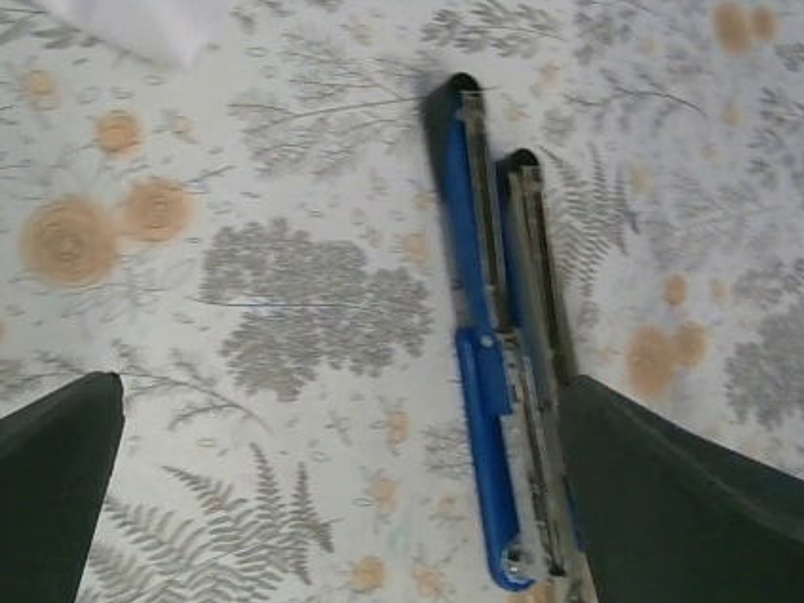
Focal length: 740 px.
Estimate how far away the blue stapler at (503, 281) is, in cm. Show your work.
Actual span ≈ 27.1 cm
Edges: (474, 79), (547, 580)
Span in pixels = √((547 − 474)² + (580 − 79)²) = 506 px
Depth = focal length × actual span / span in pixels = 740 × 27.1 / 506 = 39.6 cm
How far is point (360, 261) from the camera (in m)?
0.390
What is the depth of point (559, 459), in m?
0.415
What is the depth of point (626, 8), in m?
0.497
